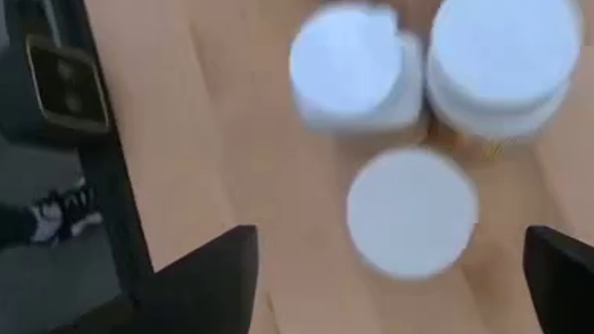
Operator: Report the depth value at the white cap at (x=411, y=211).
A) 12.4 cm
B) 17.5 cm
Robot: B) 17.5 cm
Operator: I'd like to know how much farther the point at (x=154, y=263) is than the point at (x=371, y=22) from where the camera is.
A) 17.5 cm
B) 11.0 cm
Robot: B) 11.0 cm
Operator: between the point at (x=555, y=21) and the point at (x=512, y=216) which is further from camera
A) the point at (x=512, y=216)
B) the point at (x=555, y=21)
Robot: A) the point at (x=512, y=216)
Operator: The point at (x=37, y=173) is it farther from camera than the point at (x=151, y=8)?
A) No
B) Yes
Robot: B) Yes
Operator: Find the depth of the point at (x=59, y=279).
A) 124.3 cm
B) 267.7 cm
C) 182.4 cm
D) 84.7 cm
Robot: A) 124.3 cm
Operator: How much distance lies between the point at (x=371, y=22) and the white cap at (x=411, y=211), point to point?
A) 6.5 cm
B) 4.4 cm
Robot: A) 6.5 cm
